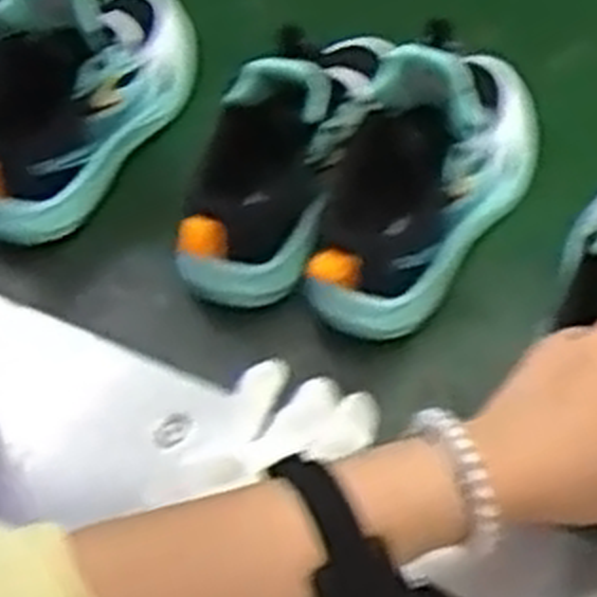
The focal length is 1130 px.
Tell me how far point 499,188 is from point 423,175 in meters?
0.074

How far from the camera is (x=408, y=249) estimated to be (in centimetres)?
63.1

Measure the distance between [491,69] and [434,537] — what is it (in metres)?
0.335

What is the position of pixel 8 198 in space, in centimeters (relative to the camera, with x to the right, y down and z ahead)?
(-17.3, -6.1, 68.0)

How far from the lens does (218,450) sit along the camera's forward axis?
60.6cm

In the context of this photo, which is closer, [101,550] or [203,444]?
[101,550]

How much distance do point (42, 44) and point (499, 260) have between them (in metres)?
0.313

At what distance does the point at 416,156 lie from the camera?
63.6 centimetres

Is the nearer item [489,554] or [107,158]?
[489,554]

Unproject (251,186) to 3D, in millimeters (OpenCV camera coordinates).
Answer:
(-27, -64, 642)

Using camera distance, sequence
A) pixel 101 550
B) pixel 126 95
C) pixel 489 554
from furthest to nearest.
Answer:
pixel 126 95 > pixel 489 554 > pixel 101 550

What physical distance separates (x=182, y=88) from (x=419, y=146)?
0.212 m

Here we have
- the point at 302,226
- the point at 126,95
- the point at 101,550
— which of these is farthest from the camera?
the point at 126,95

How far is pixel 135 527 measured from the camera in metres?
0.462

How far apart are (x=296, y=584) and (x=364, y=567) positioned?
0.054 metres

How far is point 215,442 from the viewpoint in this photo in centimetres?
60.9

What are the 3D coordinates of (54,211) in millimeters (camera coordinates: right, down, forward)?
(-151, -55, 701)

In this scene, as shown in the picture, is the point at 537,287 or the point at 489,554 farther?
the point at 537,287

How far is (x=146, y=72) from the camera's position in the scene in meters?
0.739

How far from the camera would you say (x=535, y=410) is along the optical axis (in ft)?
1.649

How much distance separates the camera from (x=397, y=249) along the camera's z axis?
0.626 metres

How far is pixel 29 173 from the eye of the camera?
67.9 centimetres

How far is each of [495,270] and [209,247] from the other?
183mm
